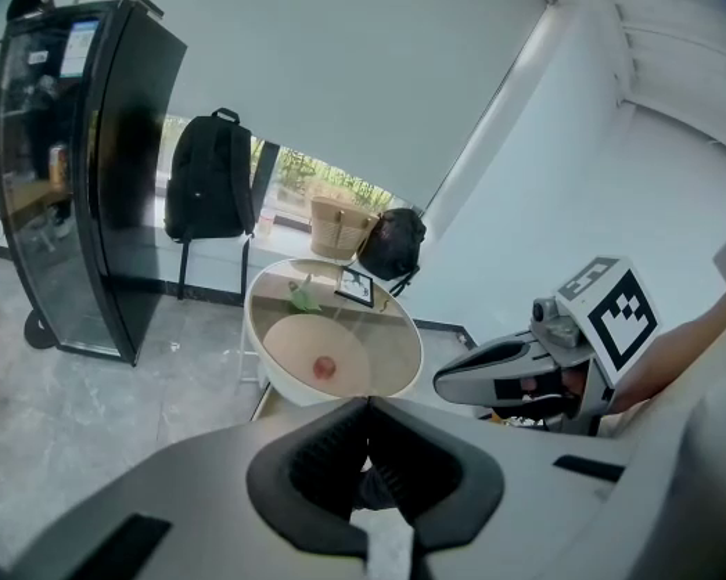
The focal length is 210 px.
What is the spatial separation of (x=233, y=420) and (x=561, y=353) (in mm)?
962

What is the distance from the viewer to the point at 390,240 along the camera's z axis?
3.389 feet

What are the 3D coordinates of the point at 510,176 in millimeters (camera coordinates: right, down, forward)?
(863, -677, 997)

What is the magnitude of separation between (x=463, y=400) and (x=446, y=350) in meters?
1.705

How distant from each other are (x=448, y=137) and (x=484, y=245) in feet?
2.391

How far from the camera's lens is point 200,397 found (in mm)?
657

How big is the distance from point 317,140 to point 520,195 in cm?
125.0

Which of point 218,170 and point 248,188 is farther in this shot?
point 248,188

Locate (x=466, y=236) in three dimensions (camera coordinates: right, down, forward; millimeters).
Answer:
(639, -339, 1204)

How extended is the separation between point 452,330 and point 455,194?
1.301m

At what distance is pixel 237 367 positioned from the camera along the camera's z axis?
2.738 feet

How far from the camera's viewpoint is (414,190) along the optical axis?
3.860ft

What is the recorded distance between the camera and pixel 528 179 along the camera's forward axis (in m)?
1.032

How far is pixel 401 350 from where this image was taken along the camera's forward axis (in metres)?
0.772

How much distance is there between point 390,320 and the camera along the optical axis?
2.815 ft

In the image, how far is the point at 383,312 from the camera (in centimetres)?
86.7

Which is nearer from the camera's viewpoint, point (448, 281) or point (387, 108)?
point (387, 108)

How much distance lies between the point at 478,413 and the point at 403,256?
1.208 m

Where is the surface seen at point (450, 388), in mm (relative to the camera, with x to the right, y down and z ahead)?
(77, 87, 166)

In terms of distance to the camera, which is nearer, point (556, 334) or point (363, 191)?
point (556, 334)

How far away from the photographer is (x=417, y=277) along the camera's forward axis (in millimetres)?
1325

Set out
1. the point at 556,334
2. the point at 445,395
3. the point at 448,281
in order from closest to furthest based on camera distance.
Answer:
the point at 556,334 → the point at 445,395 → the point at 448,281

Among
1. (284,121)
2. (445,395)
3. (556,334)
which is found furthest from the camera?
(284,121)
